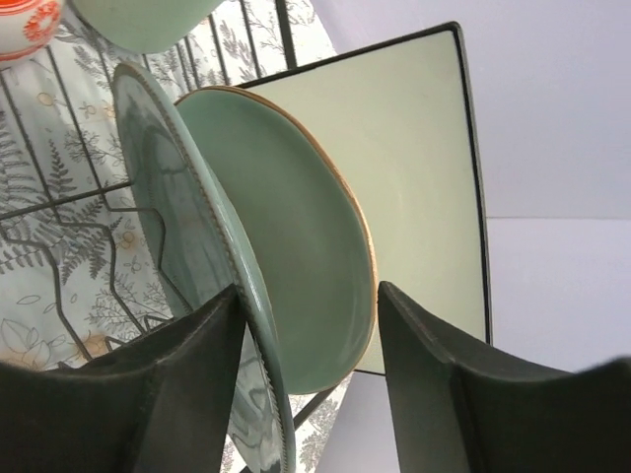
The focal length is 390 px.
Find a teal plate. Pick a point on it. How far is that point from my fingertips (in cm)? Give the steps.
Where the fingertips would meet: at (312, 290), depth ~ 14.9 cm
Teal plate: at (303, 221), depth ~ 19.0 cm
Ahead = object depth - fingertip depth = 19.0 - 14.9 = 4.1 cm
Right of the fingertips ~ -0.5 cm
Down from the fingertips ~ -2.9 cm
Total distance = sqrt(ahead**2 + right**2 + down**2) = sqrt(4.1**2 + (-0.5)**2 + (-2.9)**2) = 5.0 cm
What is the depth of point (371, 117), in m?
0.219
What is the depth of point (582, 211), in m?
0.556
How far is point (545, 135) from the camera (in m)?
0.485
